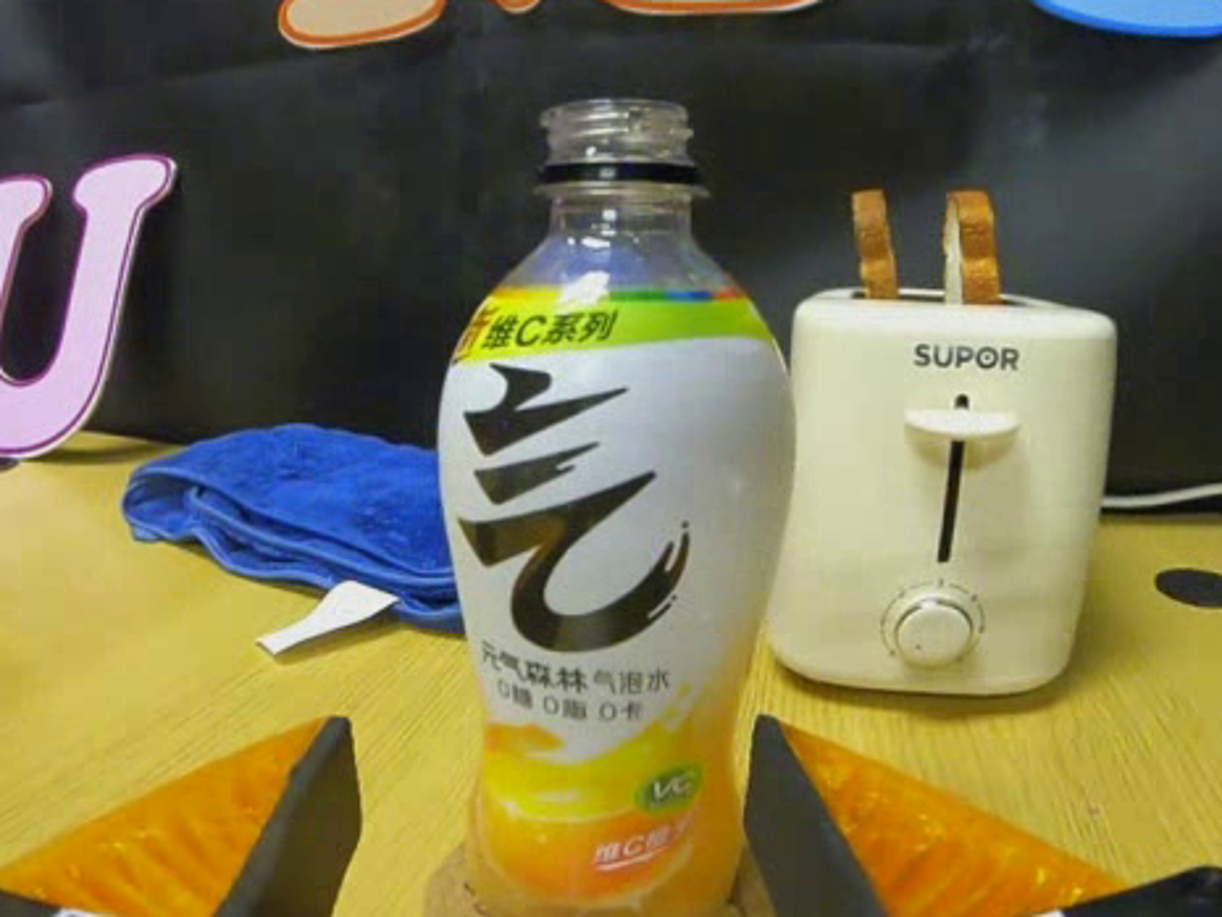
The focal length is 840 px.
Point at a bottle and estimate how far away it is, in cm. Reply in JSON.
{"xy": [621, 377], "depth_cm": 12.1}
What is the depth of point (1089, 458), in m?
0.250
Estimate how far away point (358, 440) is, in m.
0.610
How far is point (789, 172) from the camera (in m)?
0.518
